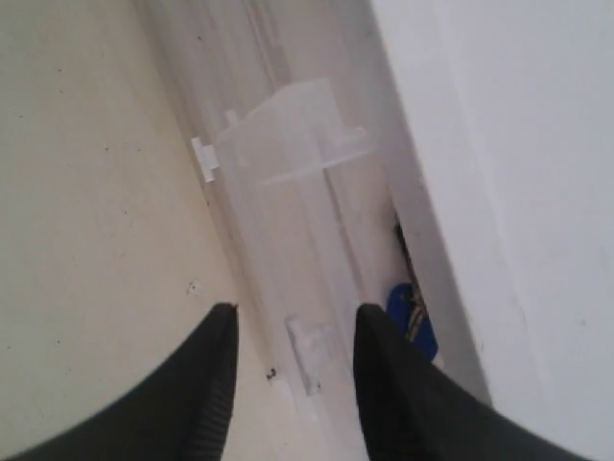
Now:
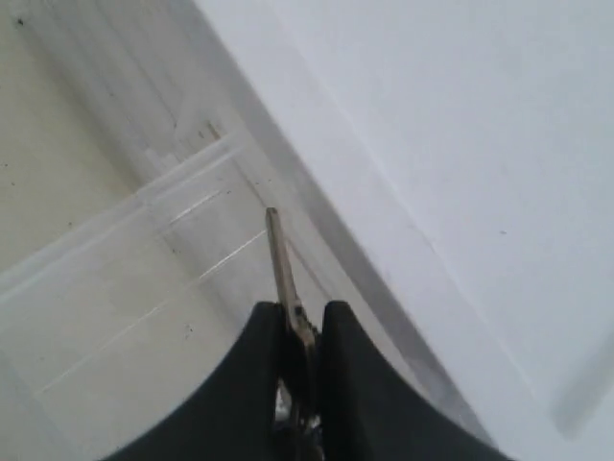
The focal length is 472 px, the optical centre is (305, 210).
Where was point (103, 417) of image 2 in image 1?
[88, 345]
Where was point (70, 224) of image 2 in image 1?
[109, 149]
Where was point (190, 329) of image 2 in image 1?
[194, 287]
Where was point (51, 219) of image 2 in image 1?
[92, 138]
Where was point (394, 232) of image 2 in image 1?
[473, 317]
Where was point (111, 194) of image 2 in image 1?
[157, 131]
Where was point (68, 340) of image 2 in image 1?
[76, 262]
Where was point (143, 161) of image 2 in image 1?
[197, 107]
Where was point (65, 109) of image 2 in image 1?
[137, 29]
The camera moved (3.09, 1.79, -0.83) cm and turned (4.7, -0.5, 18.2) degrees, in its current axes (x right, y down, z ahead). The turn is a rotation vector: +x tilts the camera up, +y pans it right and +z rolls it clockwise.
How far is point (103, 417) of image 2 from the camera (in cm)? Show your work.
Match in image 1: (88, 345)
Lens distortion: small
Without the rotation = (88, 345) rotated by (-4.7, 0.5, -18.2) degrees = (147, 450)
Disparity in x = 147 − 103 = 44 px
Pixels from centre = 147 − 305 = -158 px
Depth = (focal length × move right − pixels from centre × move ahead) / disparity = (472 × 3.09 − (-158) × (-0.83)) / 44 = (1458.48 − 131.14) / 44 = 1327.34 / 44 = 30.2 cm
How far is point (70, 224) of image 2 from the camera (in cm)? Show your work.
Match in image 1: (109, 149)
Lens distortion: small
Without the rotation = (109, 149) rotated by (-4.7, 0.5, -18.2) degrees = (111, 251)
Disparity in x = 111 − 70 = 41 px
Pixels from centre = 111 − 305 = -194 px
Depth = (focal length × move right − pixels from centre × move ahead) / disparity = (472 × 3.09 − (-194) × (-0.83)) / 41 = (1458.48 − 161.02) / 41 = 1297.46 / 41 = 31.6 cm
